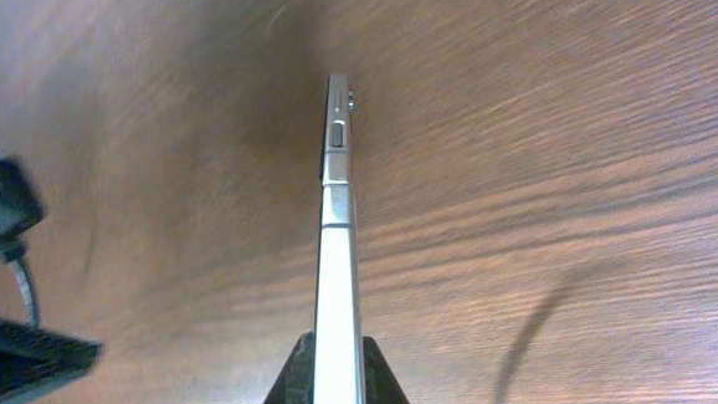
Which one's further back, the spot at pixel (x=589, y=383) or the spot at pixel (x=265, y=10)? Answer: The spot at pixel (x=265, y=10)
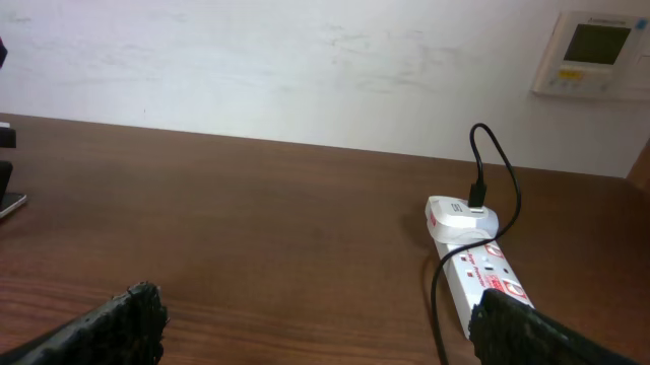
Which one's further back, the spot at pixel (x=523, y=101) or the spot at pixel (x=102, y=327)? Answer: The spot at pixel (x=523, y=101)
